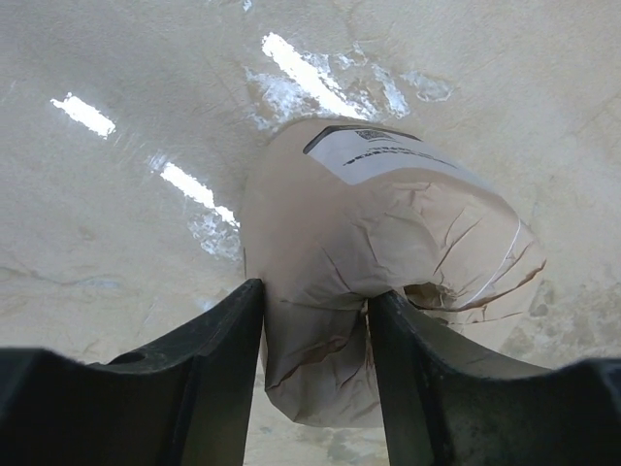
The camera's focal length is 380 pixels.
Work out how far point (x=374, y=283) is from the camera's viewpoint. 11.7 centimeters.
Work out how far point (x=152, y=115) is from the camera's viewpoint. 19.5 centimeters.
Give me the depth of point (x=154, y=210). 21.4 centimeters.
please estimate depth for point (x=438, y=29) 20.4 centimeters.
What's the range from the camera to point (x=564, y=353)? 32.2 centimeters.
What's the depth of point (x=448, y=199) in this frame? 11.8 centimeters.
